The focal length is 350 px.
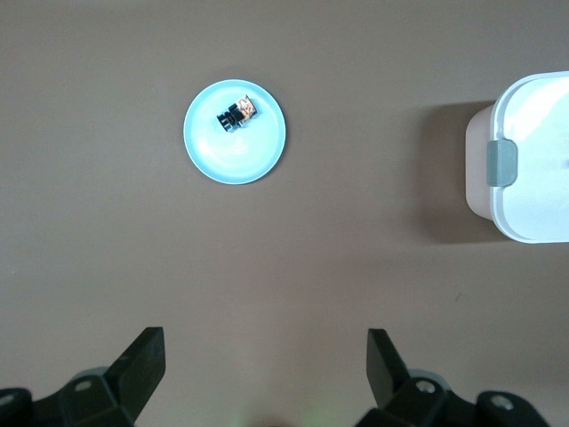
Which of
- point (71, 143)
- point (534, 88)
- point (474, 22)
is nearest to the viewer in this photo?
point (534, 88)

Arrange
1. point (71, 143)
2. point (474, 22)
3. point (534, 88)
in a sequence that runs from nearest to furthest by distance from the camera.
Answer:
point (534, 88)
point (474, 22)
point (71, 143)

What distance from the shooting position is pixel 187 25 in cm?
61.3

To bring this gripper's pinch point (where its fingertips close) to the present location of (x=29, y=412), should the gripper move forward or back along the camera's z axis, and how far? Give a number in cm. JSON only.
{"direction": "back", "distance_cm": 6.7}

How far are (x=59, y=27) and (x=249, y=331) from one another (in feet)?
2.182

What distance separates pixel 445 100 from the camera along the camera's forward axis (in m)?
0.621

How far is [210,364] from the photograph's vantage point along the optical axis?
0.693 m

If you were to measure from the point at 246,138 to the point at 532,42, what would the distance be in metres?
0.536

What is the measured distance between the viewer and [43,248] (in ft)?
2.196

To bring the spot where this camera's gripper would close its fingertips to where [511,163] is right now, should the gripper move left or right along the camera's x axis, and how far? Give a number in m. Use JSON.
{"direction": "right", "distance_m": 0.323}

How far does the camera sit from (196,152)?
629 millimetres

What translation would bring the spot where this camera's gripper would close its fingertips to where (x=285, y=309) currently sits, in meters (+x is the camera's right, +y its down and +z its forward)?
(0.007, 0.117, 0.511)

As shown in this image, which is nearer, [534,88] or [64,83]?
[534,88]

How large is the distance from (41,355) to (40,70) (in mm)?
558

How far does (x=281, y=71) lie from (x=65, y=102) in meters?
0.405

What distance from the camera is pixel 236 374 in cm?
69.4

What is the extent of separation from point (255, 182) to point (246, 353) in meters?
0.341

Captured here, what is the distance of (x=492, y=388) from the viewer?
687 mm

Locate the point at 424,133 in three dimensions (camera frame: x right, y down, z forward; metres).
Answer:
(0.251, -0.153, 0.629)

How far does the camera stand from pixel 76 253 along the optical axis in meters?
0.670

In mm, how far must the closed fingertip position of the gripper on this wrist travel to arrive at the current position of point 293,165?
503

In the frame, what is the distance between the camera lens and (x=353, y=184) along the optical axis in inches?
25.32

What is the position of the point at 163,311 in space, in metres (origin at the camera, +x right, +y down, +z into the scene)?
(-0.246, 0.187, 0.681)

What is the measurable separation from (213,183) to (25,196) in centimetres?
36.7

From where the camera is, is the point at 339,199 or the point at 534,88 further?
the point at 339,199

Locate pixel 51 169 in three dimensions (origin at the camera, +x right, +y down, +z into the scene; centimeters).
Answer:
(-45.0, -9.1, 65.0)
